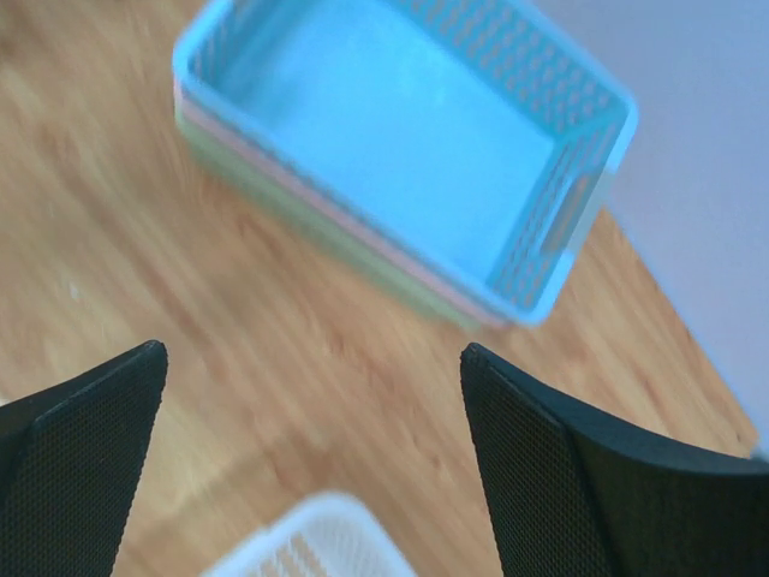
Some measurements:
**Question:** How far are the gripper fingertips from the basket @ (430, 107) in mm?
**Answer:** 357 mm

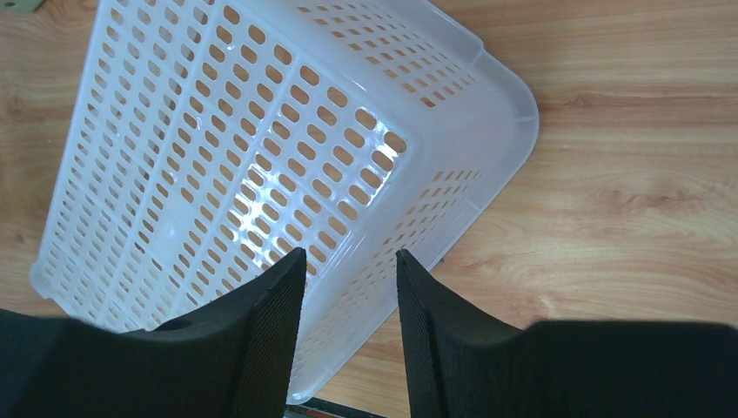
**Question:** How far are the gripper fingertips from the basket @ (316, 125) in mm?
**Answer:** 59 mm

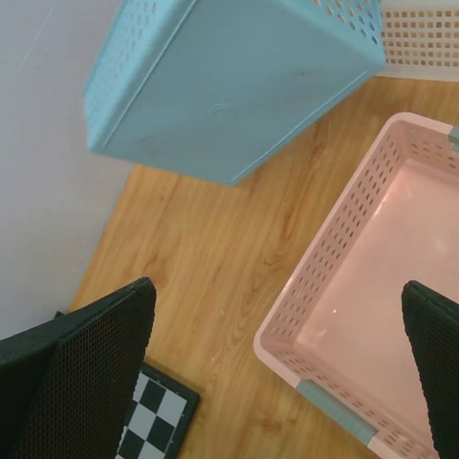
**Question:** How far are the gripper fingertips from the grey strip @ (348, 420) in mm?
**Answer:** 269 mm

